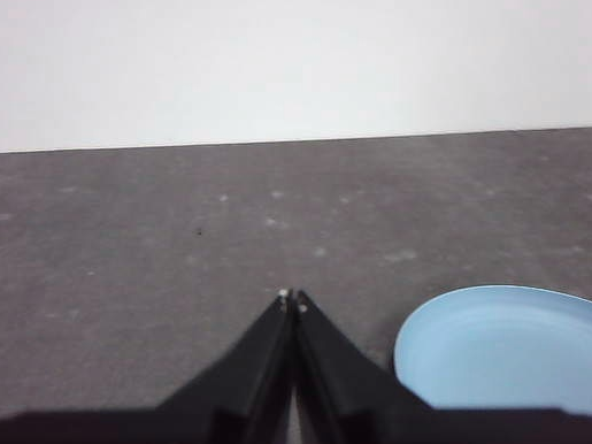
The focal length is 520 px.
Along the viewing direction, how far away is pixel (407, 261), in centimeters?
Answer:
about 50.0 centimeters
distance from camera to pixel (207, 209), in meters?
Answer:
about 0.594 meters
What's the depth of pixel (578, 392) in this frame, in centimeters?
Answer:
about 34.6 centimeters
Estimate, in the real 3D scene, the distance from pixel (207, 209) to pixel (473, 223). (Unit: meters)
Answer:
about 0.295 meters
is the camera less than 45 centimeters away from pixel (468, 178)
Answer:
no
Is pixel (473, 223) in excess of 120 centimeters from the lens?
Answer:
no
